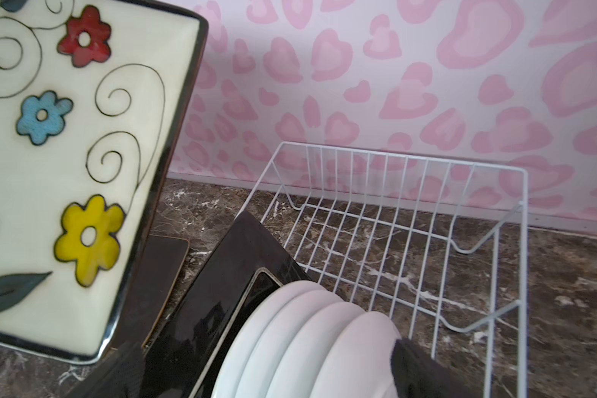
If I push the dish rack at (415, 231) from its right side, will it move away from the centre or toward the centre of the photo?
A) toward the centre B) away from the centre
-> A) toward the centre
Should a rope on the square flowered plate at (21, 157) be pulled rightwards to centre it in the frame?
A) yes B) no
-> A) yes
